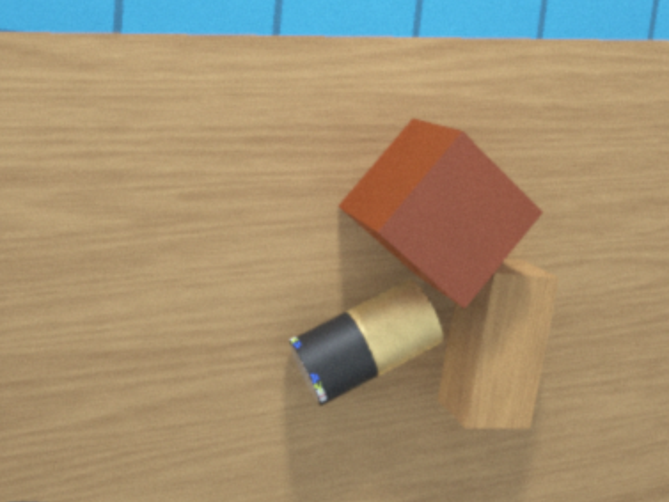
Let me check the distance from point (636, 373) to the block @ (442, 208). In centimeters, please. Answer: about 15cm
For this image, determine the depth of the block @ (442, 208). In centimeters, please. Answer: about 28cm
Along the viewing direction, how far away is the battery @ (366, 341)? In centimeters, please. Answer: about 30cm
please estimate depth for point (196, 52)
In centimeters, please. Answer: about 28cm
